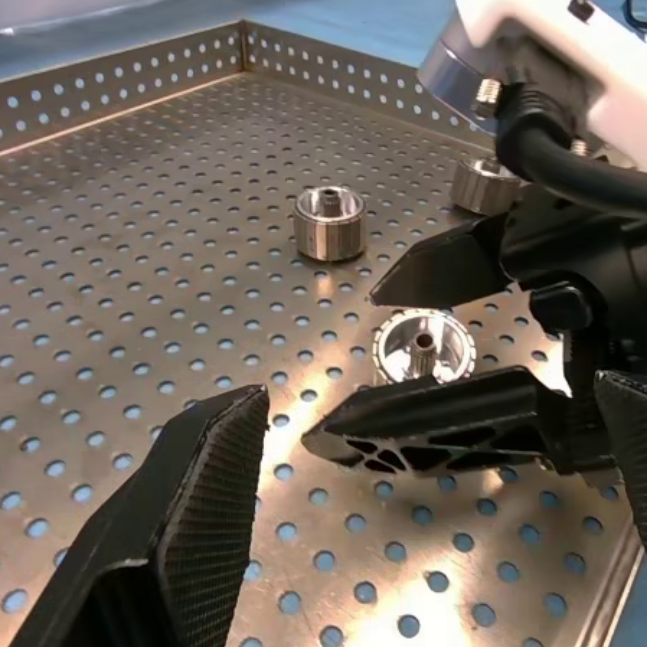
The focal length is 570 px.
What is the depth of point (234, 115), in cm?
39.0
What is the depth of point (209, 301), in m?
0.247
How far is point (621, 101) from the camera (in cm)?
11.2
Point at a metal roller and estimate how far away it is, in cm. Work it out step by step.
Pixel: (327, 211)
Edge pixels: (327, 186), (331, 261)
Apparent size = sqrt((331 - 327)**2 + (261 - 186)**2) = 75 px
Physical size ~ 3.8 cm
Distance from the camera = focal length * physical size / apparent size = 570 * 3.8 / 75 = 28.9 cm
